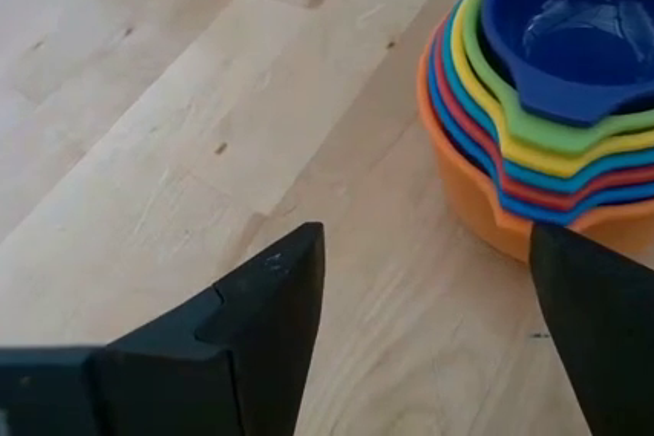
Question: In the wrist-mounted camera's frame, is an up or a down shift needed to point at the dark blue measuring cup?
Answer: up

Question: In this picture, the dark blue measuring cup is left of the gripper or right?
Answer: right

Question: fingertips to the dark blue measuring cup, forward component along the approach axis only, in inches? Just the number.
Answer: 1.4

